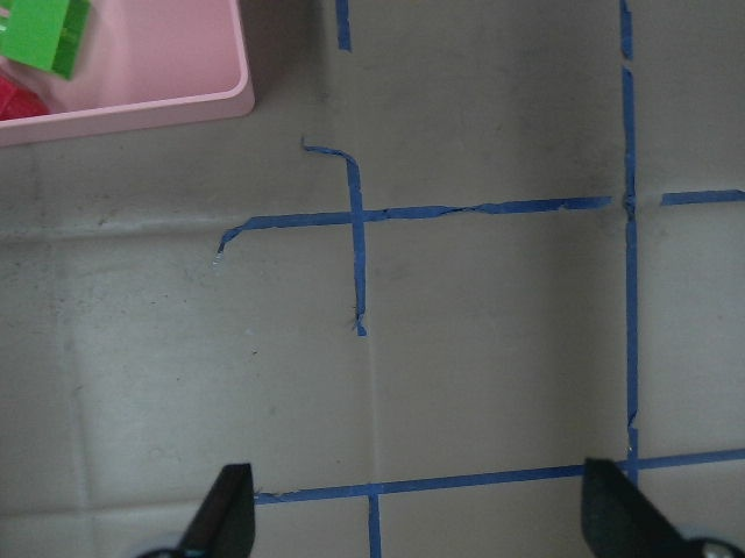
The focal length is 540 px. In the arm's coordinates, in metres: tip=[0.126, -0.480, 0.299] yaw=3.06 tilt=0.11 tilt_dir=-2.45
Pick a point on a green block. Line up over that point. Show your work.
Green block: pixel (42, 29)
Spot straight below the gripper: (363, 334)
Offset right in the image ≈ -0.227 m
Offset up in the image ≈ 0.234 m
Image right, in the arm's axes = (cos(yaw), sin(yaw)) = (cos(3.06), sin(3.06)) = (-0.997, 0.082)
Image up, in the arm's axes = (-sin(yaw), cos(yaw)) = (-0.082, -0.997)
Move = offset right · image right + offset up · image up = -0.227 · (-0.997, 0.082) + 0.234 · (-0.082, -0.997) = (0.207, -0.252) m
New position = tip + move = (0.126, -0.480) + (0.207, -0.252) = (0.333, -0.732) m
Distance to move = √(0.207² + (-0.252)²) = 0.326 m
Already lined up (within 0.02 m)? 0.326 ≥ 0.02, so no
